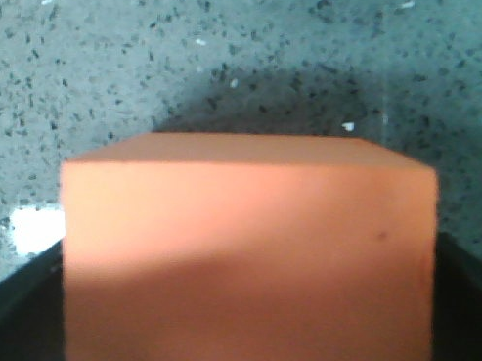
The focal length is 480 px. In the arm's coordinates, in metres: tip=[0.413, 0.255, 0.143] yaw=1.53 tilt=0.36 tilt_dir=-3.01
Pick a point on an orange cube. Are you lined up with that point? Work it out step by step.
Orange cube: pixel (248, 230)
Spot straight below the gripper: (257, 262)
Error right in the picture ≈ 0.001 m
Error up in the picture ≈ 0.016 m
Picture right, in the arm's axes = (cos(yaw), sin(yaw)) = (cos(1.53), sin(1.53)) = (0.041, 0.999)
Picture up, in the arm's axes = (-sin(yaw), cos(yaw)) = (-0.999, 0.041)
Move = error right · picture right + error up · picture up = 0.001 · (0.041, 0.999) + 0.016 · (-0.999, 0.041) = (-0.016, 0.002) m
Target = tip + move = (0.413, 0.255) + (-0.016, 0.002) = (0.397, 0.257) m
Distance to move = √((-0.016)² + 0.002²) = 0.016 m
Lined up (within 0.02 m)? 0.016 < 0.02, so yes
